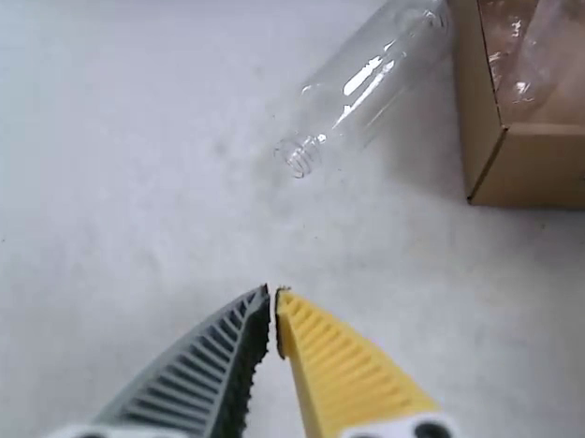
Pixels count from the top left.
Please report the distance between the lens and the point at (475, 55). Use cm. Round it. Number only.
20
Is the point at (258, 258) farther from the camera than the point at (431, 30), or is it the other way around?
point at (431, 30)
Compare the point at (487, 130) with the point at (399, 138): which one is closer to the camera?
point at (487, 130)
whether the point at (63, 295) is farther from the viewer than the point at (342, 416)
Yes
